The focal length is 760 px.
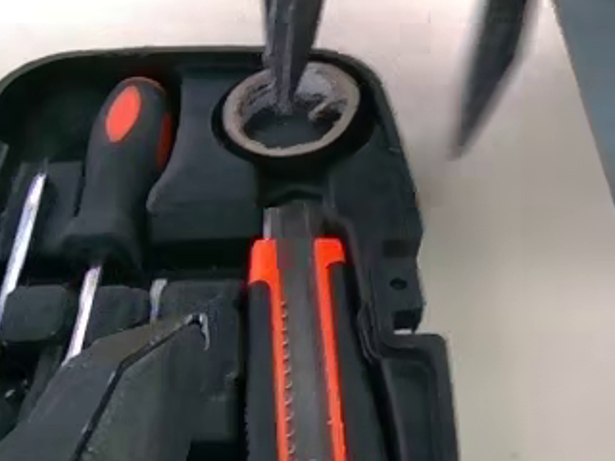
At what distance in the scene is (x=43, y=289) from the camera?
0.227 metres

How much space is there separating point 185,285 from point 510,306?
0.104m

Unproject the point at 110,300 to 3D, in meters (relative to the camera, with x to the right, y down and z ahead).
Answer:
(-0.055, 0.020, 0.223)

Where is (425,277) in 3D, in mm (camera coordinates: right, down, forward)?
(40, 16, 256)

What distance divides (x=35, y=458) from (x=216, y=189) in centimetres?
19.1

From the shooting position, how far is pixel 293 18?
0.266 metres

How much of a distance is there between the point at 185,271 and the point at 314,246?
4.3 centimetres

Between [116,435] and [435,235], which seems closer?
[116,435]

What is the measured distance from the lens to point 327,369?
0.206 m

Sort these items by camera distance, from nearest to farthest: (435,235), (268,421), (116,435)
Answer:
1. (116,435)
2. (268,421)
3. (435,235)

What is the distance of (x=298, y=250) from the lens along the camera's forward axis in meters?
0.239

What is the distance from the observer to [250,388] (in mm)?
205

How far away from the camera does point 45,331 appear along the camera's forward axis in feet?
0.711

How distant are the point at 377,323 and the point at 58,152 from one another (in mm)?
146

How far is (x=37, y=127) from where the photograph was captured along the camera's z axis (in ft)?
0.964

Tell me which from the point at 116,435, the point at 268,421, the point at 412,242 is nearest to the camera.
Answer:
the point at 116,435

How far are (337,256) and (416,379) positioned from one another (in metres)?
0.054

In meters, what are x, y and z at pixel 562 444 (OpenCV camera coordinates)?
(0.073, 0.062, 0.208)

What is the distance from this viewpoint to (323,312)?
0.722 feet

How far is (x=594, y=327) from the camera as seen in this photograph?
237 mm

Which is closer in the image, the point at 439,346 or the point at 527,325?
the point at 439,346

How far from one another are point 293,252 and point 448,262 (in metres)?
0.057

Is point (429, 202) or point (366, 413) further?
point (429, 202)
